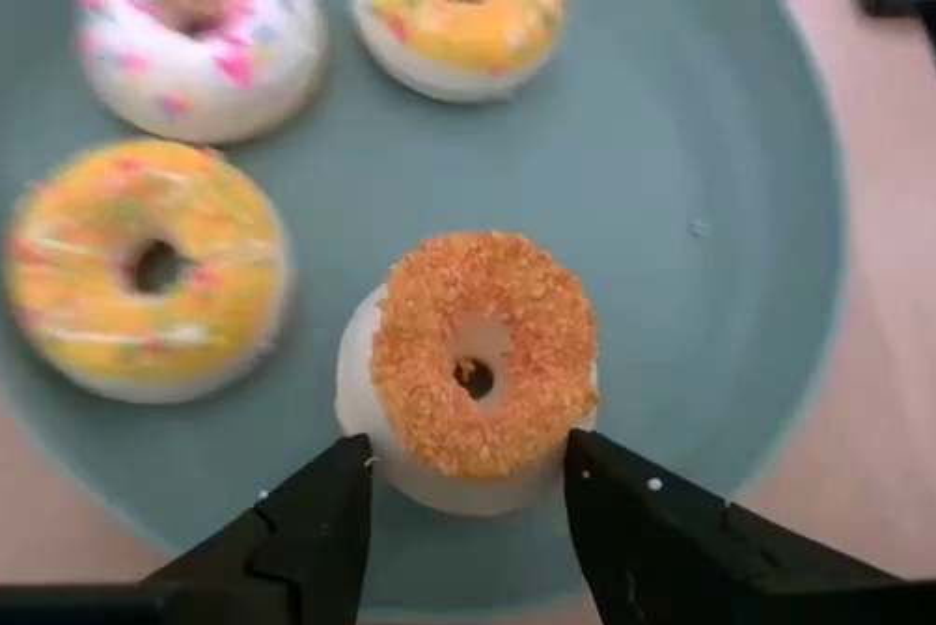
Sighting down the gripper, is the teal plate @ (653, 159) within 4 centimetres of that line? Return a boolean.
False

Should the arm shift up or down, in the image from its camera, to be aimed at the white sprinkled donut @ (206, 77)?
up

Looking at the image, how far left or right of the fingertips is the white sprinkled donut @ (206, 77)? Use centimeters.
5 to the left

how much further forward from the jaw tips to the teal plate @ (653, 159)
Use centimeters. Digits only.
6

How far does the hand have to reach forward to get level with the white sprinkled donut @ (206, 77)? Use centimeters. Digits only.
4

